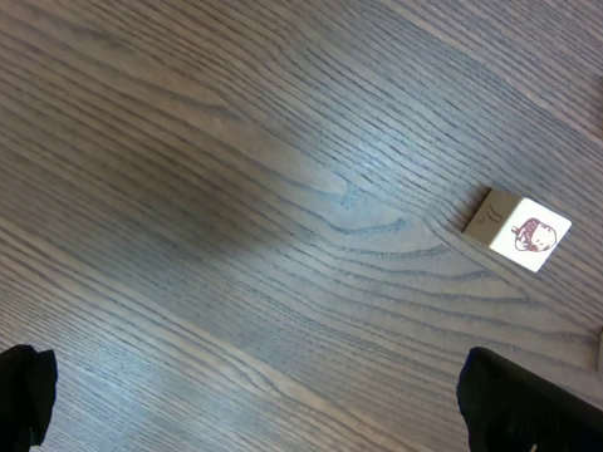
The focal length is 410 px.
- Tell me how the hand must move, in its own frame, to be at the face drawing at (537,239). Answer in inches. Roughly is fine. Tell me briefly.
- You'd move 6in right, 1in down and 4in forward.
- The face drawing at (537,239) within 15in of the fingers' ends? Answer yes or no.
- yes
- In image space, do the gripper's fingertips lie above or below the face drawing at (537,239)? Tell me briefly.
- In the photo, the gripper's fingertips are below the face drawing at (537,239).
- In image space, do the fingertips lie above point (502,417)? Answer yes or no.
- Yes.
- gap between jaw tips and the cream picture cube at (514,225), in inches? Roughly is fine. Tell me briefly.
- 7in, roughly.
